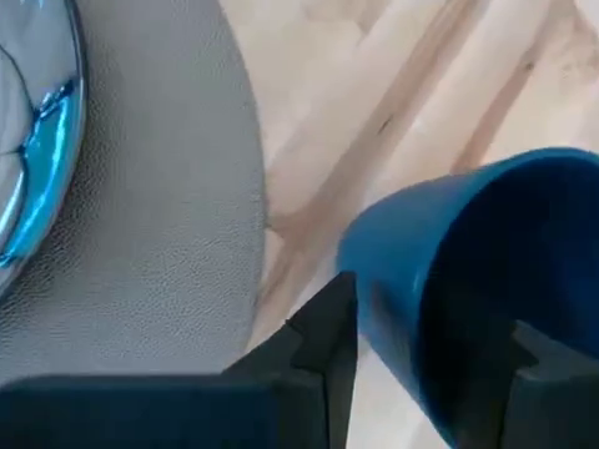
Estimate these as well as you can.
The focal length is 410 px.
- Align with the dark-blue cup: left or right?
- right
- Along the line the hand is pointing, how far ahead of the fingertips does the dark-blue cup lie?
- ~1.5in
